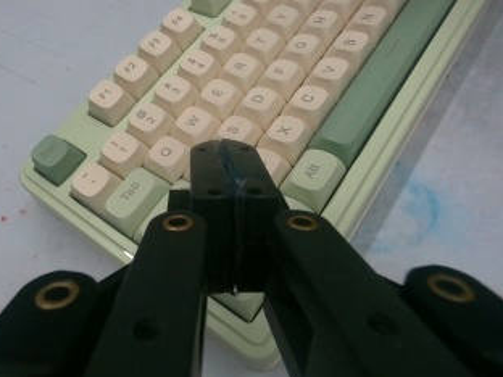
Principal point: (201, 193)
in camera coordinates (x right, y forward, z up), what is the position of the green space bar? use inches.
2.9, 5.7, 1.7

